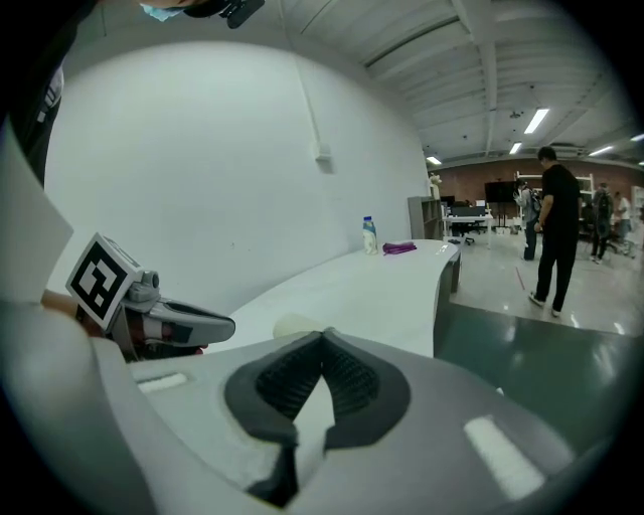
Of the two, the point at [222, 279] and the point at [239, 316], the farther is the point at [222, 279].
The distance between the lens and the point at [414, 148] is 151.8 cm.
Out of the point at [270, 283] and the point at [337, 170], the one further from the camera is the point at [337, 170].
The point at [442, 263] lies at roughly 50.1 cm from the camera.
